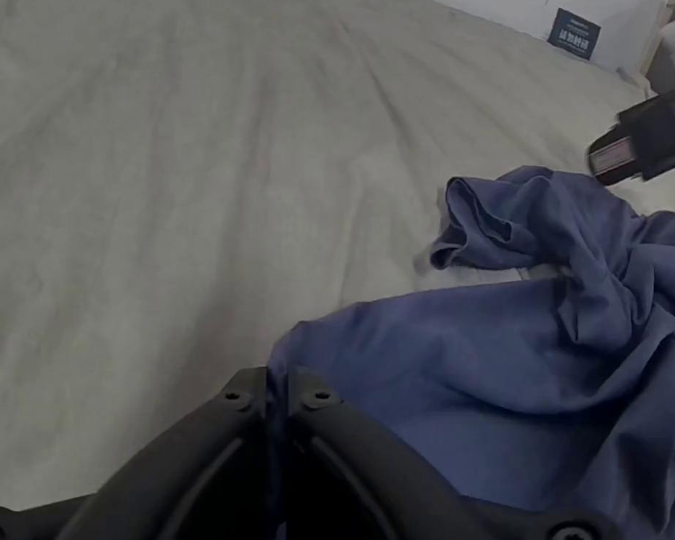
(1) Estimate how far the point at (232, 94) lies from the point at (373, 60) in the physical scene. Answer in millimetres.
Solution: Approximately 199 mm
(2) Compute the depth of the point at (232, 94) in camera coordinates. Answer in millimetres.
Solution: Approximately 295 mm
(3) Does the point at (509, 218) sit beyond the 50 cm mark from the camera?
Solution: Nope
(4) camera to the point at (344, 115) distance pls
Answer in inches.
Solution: Approximately 12.4 in
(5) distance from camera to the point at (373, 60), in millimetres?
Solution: Approximately 418 mm
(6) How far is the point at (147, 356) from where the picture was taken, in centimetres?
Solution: Approximately 15.5 cm
